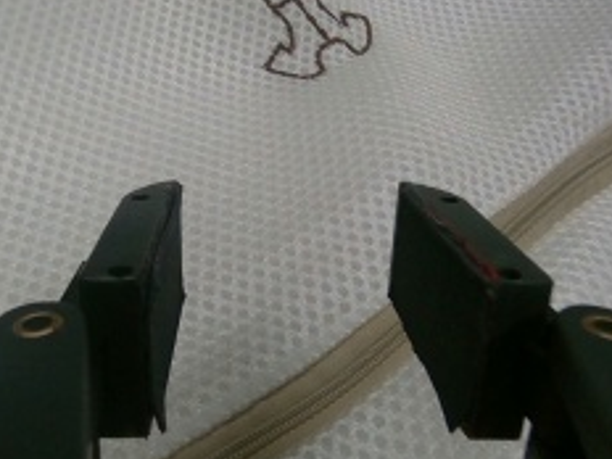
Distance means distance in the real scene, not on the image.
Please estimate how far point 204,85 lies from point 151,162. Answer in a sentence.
Measured point to point, point 204,85 and point 151,162 are 3.4 centimetres apart.
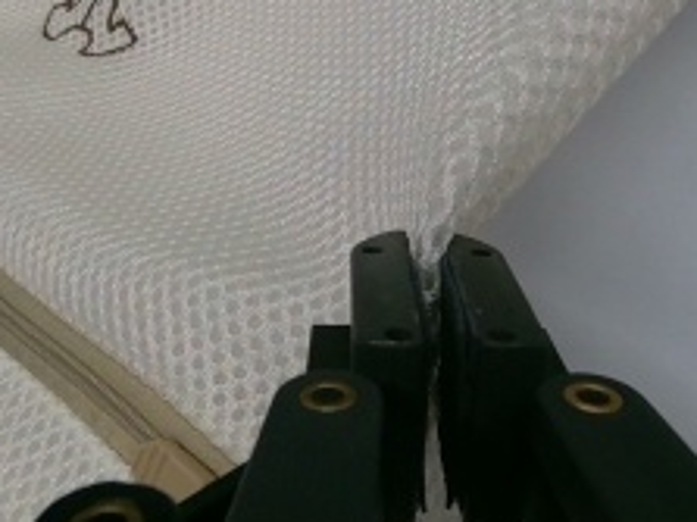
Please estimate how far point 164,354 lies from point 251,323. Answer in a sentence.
Measured point to point, point 164,354 and point 251,323 are 2.0 centimetres apart.
